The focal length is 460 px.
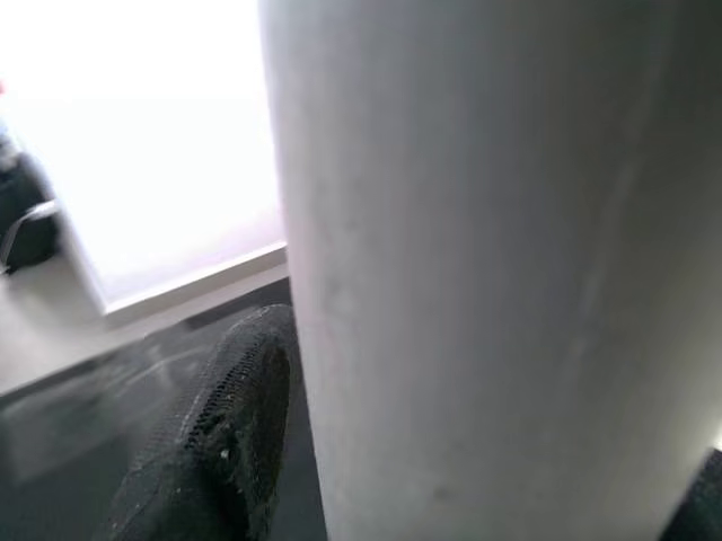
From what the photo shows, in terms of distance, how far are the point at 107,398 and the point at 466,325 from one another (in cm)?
26.3

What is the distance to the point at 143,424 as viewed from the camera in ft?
0.786

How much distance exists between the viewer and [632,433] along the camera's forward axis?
60 millimetres

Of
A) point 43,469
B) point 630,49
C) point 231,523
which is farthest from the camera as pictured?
point 43,469

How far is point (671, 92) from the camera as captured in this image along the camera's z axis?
43mm

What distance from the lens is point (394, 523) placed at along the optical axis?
63 millimetres

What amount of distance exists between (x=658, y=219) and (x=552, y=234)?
1.2 cm

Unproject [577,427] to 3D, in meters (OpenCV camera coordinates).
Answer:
(0.027, 0.020, 0.058)

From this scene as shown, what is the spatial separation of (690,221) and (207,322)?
0.954 feet

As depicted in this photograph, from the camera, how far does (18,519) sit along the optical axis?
0.199 metres

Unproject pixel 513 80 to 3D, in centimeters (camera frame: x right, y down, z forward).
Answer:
(1.4, -1.8, 4.3)

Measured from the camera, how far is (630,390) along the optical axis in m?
0.056

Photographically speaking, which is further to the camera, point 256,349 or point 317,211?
point 256,349

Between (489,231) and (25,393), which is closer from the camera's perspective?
(489,231)

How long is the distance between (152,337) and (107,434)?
0.072 meters

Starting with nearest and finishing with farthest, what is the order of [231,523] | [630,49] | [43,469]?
[630,49]
[231,523]
[43,469]

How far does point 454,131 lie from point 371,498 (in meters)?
0.049

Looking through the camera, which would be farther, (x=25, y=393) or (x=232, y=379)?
(x=25, y=393)

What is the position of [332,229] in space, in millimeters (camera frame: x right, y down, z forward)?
(-3, -4, 51)

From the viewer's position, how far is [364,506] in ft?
0.210

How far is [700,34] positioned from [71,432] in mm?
286

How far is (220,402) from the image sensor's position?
65 mm

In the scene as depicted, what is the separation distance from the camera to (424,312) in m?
0.052
